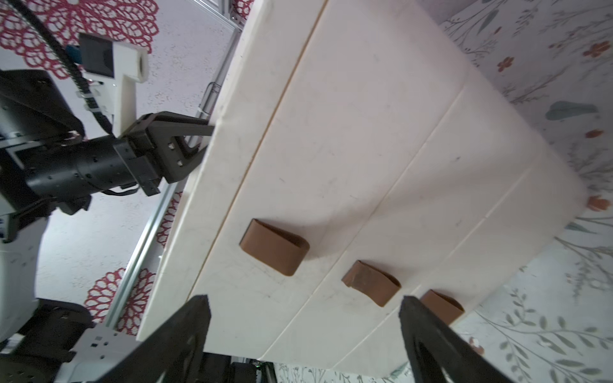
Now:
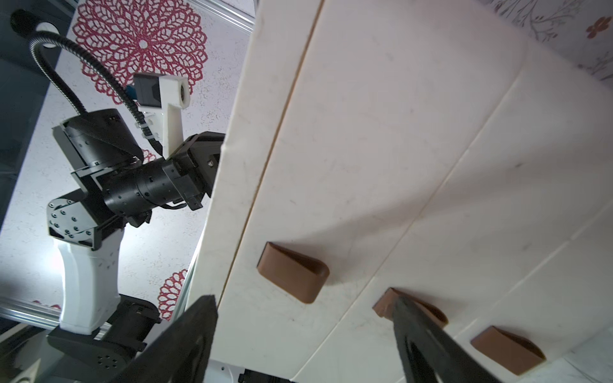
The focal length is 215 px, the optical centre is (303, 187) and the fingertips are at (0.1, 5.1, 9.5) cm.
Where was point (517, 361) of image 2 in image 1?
[448, 315]
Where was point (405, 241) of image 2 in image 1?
[373, 220]
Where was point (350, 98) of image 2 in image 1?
[341, 90]
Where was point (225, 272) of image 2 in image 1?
[205, 250]
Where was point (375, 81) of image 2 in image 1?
[362, 78]
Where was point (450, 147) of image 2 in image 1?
[413, 140]
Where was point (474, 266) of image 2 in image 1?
[422, 239]
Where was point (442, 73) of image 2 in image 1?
[413, 79]
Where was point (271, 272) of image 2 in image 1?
[254, 248]
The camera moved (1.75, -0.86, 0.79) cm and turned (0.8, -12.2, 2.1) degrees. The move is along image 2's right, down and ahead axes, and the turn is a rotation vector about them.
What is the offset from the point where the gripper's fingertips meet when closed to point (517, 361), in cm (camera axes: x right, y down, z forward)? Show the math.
Same point in image 1: (448, 315)
Lens distortion: small
With the camera's turn undone = (448, 315) rotated by (-0.8, 12.2, -2.1) degrees = (535, 338)
Parallax in y = 338 - 361 = -23 px
Pixels from centre = 338 - 187 = 151 px
Depth = (focal length · move down - pixels from centre · move ahead) / parallax = (215 · (-0.86) - 151 · 0.79) / (-23) = (-184.9 - 119.29) / (-23) = -304.19 / (-23) = 13.2 cm
Right of the camera ≈ 13.2 cm
Down from the camera ≈ 10.0 cm
Offset = (right, down, depth) - fingertips = (13.2, 10.0, 13.2) - (0.1, 5.1, 9.5) = (13.1, 4.9, 3.7) cm
Would the fingertips close on that exact spot? no
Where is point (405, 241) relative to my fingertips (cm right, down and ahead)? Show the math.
Same point in image 1: (373, 220)
Lens distortion: small
With the camera's turn undone = (373, 220) rotated by (-0.8, 12.2, -2.1) degrees = (430, 223)
Parallax in x = 430 - 405 = 25 px
Pixels from centre = 430 - 303 = 127 px
Depth = (focal length · move right - pixels from centre · move ahead) / parallax = (215 · 1.75 - 127 · 0.79) / 25 = (376.25 - 100.33) / 25 = 275.92 / 25 = 11.0 cm
Right of the camera ≈ 5.2 cm
Down from the camera ≈ 2.6 cm
Offset = (right, down, depth) - fingertips = (5.2, 2.6, 11.0) - (0.1, 5.1, 9.5) = (5.1, -2.5, 1.5) cm
Would the fingertips close on that exact spot? no
